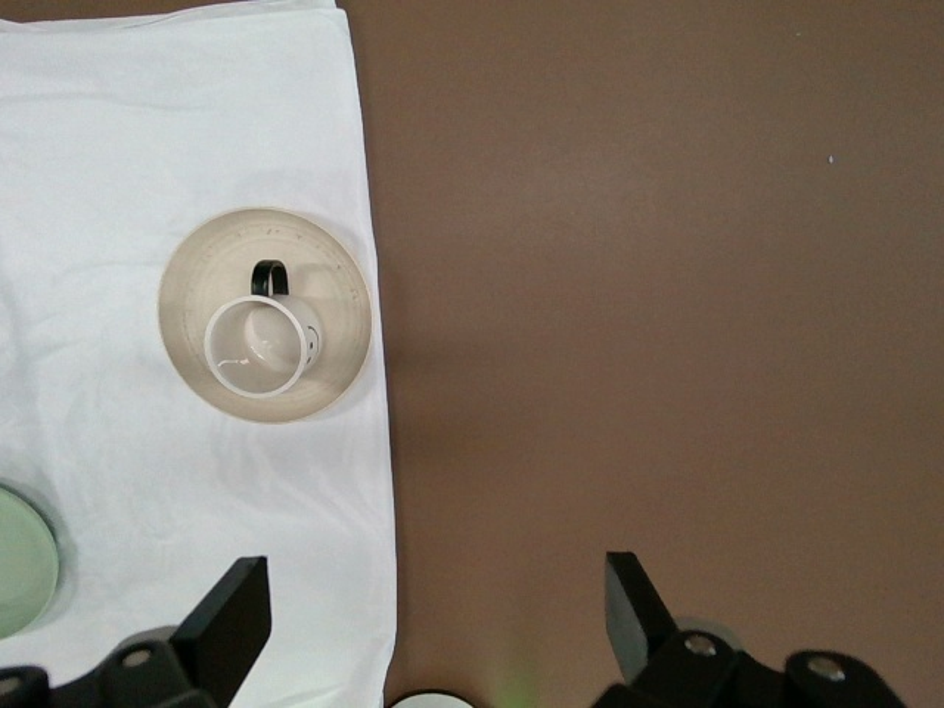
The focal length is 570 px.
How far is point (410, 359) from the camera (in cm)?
62.6
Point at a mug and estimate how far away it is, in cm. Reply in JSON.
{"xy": [264, 344], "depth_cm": 61.4}
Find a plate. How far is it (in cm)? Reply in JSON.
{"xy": [198, 282], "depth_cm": 59.9}
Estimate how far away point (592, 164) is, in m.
0.589
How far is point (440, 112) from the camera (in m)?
0.583
